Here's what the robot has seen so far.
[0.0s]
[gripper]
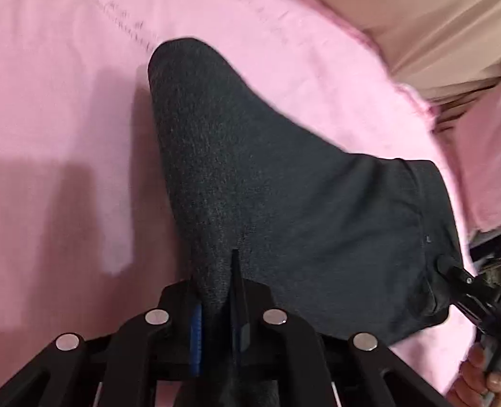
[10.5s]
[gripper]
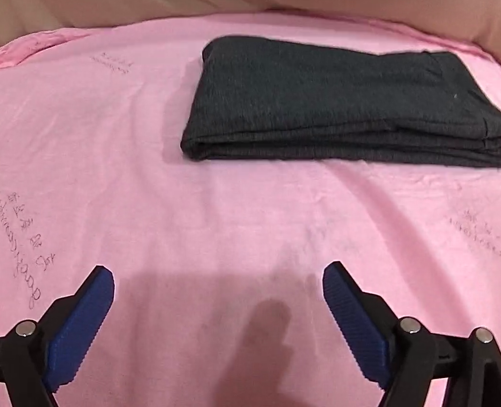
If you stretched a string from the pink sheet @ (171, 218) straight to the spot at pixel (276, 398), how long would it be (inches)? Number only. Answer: 4.2
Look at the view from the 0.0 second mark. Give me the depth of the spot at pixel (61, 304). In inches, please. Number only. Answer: 4.6
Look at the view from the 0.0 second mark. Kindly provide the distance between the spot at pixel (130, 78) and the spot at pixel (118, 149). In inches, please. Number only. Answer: 2.4
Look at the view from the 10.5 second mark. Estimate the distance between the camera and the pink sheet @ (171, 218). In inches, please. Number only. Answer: 6.3
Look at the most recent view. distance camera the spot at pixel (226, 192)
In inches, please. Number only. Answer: 6.8
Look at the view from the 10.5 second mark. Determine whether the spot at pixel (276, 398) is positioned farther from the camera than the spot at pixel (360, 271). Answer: Nope.
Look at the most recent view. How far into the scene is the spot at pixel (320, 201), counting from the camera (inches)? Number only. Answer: 6.8
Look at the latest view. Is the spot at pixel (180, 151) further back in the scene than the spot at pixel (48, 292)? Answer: Yep.
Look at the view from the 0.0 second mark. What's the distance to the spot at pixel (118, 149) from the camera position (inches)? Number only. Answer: 6.4
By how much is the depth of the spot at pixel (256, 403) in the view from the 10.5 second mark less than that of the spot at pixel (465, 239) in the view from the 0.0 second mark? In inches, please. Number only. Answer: 20.9
